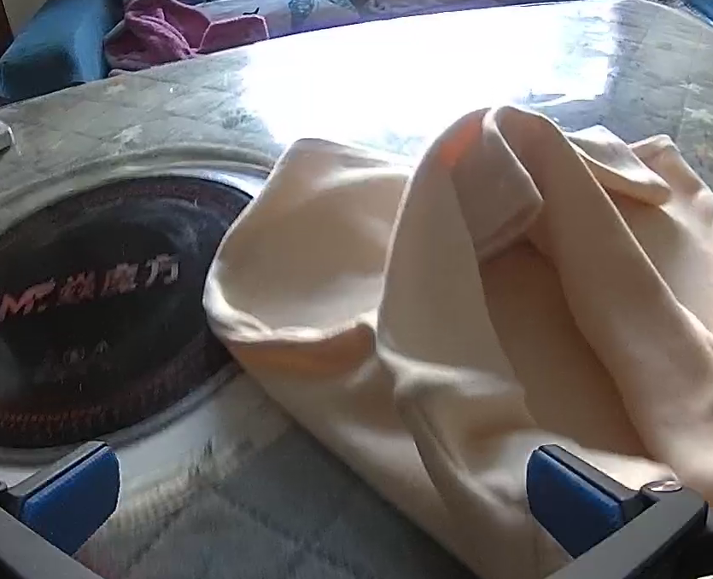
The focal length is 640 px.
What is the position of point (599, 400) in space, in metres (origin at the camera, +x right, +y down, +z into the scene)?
(0.096, 0.043, 0.235)

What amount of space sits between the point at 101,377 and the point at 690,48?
577 millimetres

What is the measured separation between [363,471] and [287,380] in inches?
2.10

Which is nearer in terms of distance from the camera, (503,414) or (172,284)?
(503,414)

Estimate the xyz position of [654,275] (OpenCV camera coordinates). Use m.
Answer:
(0.118, -0.006, 0.232)

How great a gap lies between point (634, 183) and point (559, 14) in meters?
0.38

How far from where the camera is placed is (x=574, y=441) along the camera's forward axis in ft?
0.73

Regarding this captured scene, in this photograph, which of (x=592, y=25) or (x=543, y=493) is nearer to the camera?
(x=543, y=493)

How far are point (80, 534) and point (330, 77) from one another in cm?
45.9

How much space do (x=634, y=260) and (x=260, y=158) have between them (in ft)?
0.86

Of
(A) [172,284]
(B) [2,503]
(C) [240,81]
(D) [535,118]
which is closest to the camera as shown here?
(B) [2,503]

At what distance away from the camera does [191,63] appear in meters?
0.58

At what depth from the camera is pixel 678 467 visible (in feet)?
0.62

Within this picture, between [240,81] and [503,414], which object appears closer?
[503,414]

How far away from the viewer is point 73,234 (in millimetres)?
380

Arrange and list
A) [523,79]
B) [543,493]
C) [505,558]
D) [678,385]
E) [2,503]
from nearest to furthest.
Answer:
[2,503]
[543,493]
[505,558]
[678,385]
[523,79]

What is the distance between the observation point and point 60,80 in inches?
44.72

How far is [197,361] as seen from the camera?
0.29m

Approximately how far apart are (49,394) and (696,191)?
0.36m

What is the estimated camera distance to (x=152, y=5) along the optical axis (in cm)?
145.1

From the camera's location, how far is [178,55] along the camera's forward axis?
1.33 metres

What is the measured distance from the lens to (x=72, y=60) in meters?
1.15

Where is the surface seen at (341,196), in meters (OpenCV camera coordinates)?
(-0.007, -0.048, 0.326)
